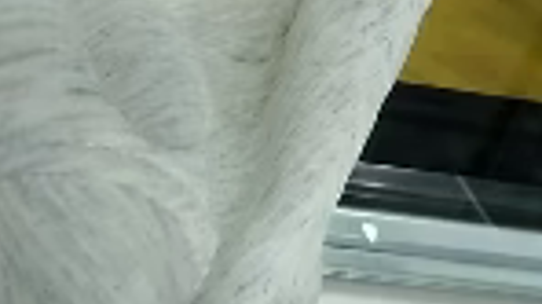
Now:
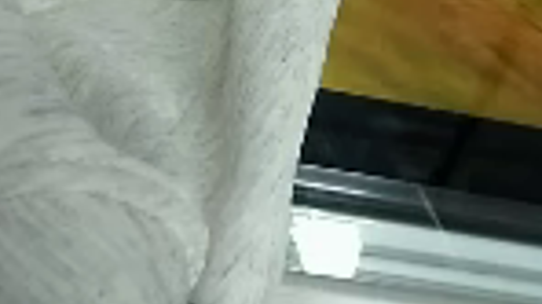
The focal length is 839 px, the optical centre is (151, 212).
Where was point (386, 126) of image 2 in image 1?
[529, 127]
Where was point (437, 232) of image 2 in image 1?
out of view
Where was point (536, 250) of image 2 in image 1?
out of view
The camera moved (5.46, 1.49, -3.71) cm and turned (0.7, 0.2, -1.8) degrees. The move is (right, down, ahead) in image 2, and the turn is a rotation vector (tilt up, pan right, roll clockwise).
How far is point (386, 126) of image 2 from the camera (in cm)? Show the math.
In image 1: (529, 127)
Lens distortion: small
Without the rotation = (529, 127) rotated by (-0.7, -0.2, 1.8) degrees = (527, 149)
Parallax in x = 527 − 386 = 141 px
Pixels from centre = 527 − 151 = 376 px
Depth = (focal length × move right − pixels from centre × move ahead) / parallax = (839 × 5.46 − 376 × (-3.71)) / 141 = (4580.94 − (-1394.96)) / 141 = 5975.9 / 141 = 42.4 cm
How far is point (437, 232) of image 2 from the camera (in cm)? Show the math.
In image 1: out of view, so can't triangulate
Depth ≈ 45.4 cm
